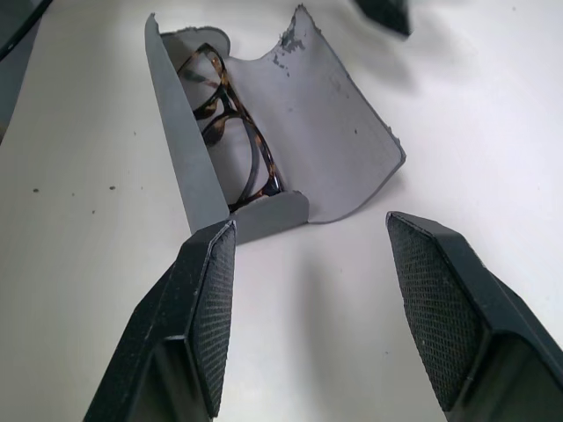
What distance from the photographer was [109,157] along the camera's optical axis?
19.7 centimetres

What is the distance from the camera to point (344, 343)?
0.508 ft

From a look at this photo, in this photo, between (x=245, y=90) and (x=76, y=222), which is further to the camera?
(x=245, y=90)

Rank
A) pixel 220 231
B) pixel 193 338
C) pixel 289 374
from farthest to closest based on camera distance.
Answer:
pixel 289 374 → pixel 220 231 → pixel 193 338

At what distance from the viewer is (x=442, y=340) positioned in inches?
2.77

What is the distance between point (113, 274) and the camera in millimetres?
160

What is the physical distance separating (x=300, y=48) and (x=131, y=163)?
14.5cm

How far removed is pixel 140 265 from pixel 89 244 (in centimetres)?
2.8

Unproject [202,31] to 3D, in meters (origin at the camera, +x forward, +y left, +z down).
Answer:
(0.236, 0.051, -0.123)

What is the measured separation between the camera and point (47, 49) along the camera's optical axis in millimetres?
245

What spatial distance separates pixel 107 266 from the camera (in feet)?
0.531

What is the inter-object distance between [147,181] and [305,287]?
4.08 inches

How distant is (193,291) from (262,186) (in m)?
0.132

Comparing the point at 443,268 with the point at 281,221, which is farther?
the point at 281,221

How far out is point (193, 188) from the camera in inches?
6.34

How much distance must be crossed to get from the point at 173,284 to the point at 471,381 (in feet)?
0.191

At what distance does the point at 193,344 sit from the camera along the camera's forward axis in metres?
0.061

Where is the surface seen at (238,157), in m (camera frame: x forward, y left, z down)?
(0.205, 0.023, -0.031)

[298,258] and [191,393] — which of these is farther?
[298,258]

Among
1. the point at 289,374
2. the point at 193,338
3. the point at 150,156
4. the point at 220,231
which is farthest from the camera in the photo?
the point at 150,156

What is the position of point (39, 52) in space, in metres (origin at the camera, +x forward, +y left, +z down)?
(0.243, 0.169, -0.112)

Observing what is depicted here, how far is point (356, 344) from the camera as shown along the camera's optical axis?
155 millimetres

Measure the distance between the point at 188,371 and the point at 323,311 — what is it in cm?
10.9
